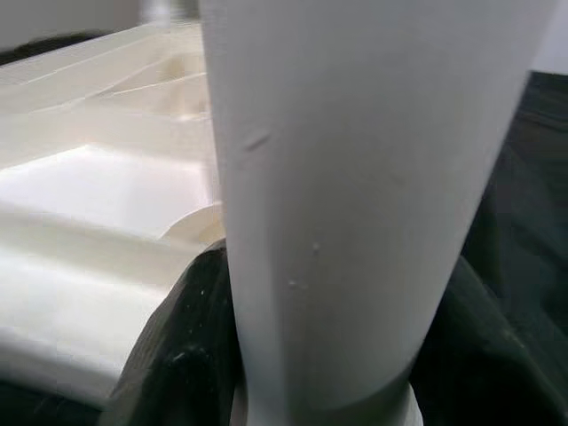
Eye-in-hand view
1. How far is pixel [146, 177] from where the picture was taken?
10 inches
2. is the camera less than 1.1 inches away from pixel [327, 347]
no
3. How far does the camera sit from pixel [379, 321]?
2 inches
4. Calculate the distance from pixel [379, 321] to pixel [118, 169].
10 inches
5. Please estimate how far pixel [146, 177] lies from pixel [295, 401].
8 inches
